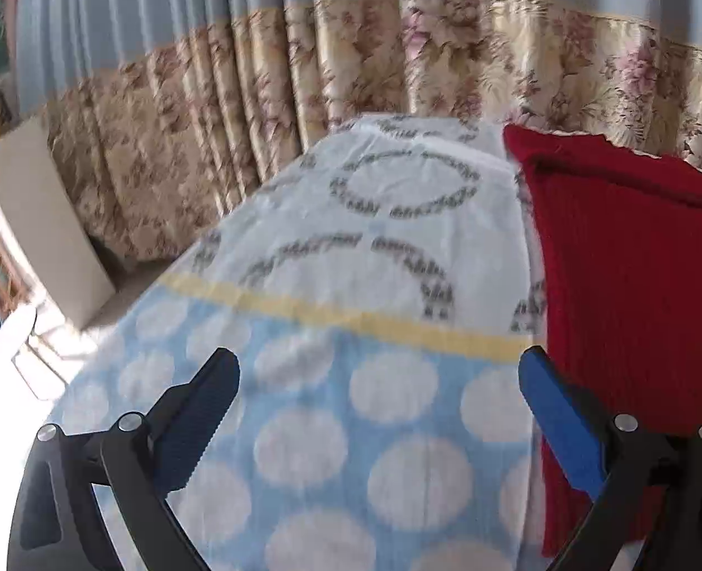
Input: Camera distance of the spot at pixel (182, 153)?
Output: Measured from the camera, the spot at pixel (182, 153) is 104.1 cm away.
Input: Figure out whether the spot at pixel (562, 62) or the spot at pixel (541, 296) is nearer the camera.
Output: Of the spot at pixel (562, 62) and the spot at pixel (541, 296), the one nearer the lens is the spot at pixel (541, 296).
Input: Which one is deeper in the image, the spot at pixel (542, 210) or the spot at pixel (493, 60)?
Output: Of the spot at pixel (493, 60) and the spot at pixel (542, 210), the one sitting further away is the spot at pixel (493, 60).
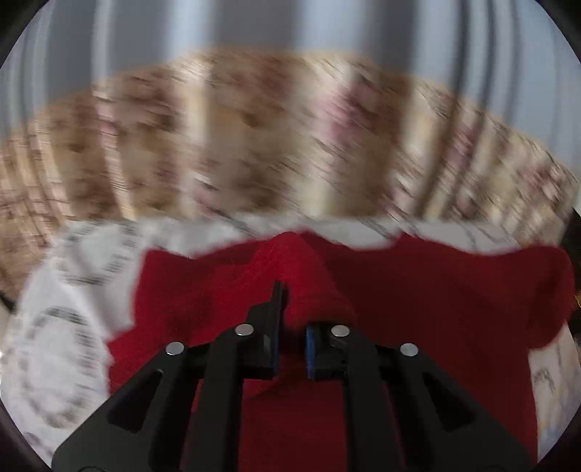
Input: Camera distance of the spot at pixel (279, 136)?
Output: Measured from the camera, the spot at pixel (279, 136) is 41.8 cm away.
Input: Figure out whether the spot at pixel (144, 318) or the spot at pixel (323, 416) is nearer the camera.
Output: Of the spot at pixel (144, 318) and the spot at pixel (323, 416), the one nearer the lens is the spot at pixel (323, 416).
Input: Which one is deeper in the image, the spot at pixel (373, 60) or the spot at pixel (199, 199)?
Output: Of the spot at pixel (199, 199) and the spot at pixel (373, 60), the one sitting further away is the spot at pixel (199, 199).
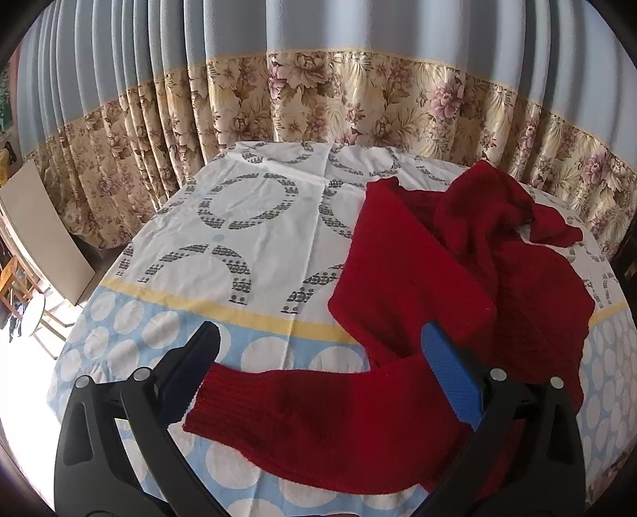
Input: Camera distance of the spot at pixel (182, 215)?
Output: Measured from the camera, the spot at pixel (182, 215) is 35.7 cm away.
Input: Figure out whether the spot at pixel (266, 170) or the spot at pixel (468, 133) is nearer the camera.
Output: Of the spot at pixel (266, 170) and the spot at pixel (468, 133), the one nearer the lens is the spot at pixel (266, 170).
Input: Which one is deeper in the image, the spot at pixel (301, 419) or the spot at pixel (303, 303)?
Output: Of the spot at pixel (303, 303) and the spot at pixel (301, 419), the one sitting further away is the spot at pixel (303, 303).
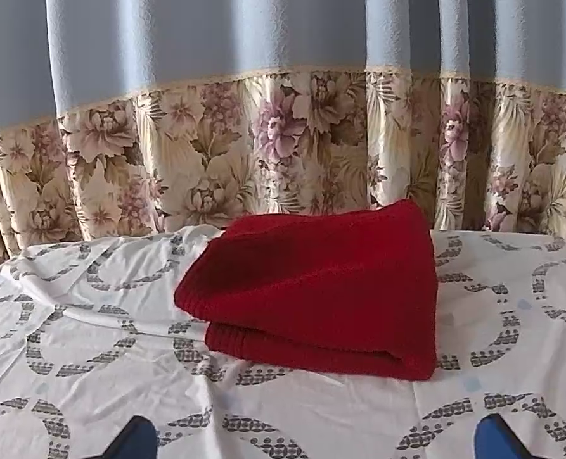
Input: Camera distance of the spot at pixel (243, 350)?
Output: Measured from the camera, the spot at pixel (243, 350) is 32.4 cm away.
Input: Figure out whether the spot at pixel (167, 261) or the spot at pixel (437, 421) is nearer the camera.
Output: Of the spot at pixel (167, 261) and the spot at pixel (437, 421), the one nearer the lens is the spot at pixel (437, 421).
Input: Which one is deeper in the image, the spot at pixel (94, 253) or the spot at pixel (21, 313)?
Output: Of the spot at pixel (21, 313) and the spot at pixel (94, 253), the one sitting further away is the spot at pixel (94, 253).
